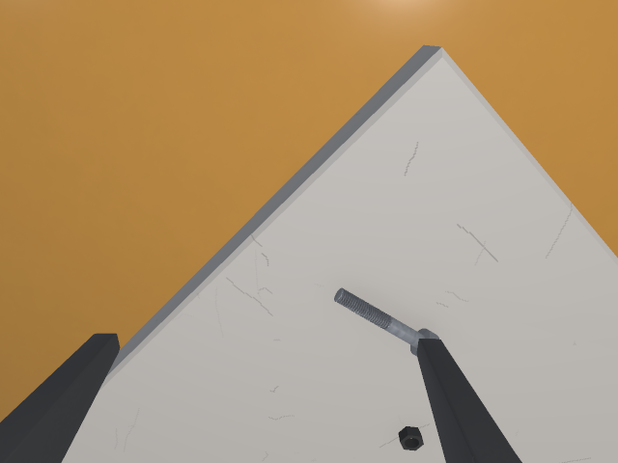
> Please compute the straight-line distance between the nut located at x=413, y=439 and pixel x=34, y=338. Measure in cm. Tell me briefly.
About 153.8 cm.
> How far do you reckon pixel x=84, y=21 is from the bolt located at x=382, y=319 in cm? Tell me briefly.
approx 110.6 cm
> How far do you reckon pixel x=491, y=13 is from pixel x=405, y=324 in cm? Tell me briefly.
Around 100.1 cm, point to point.
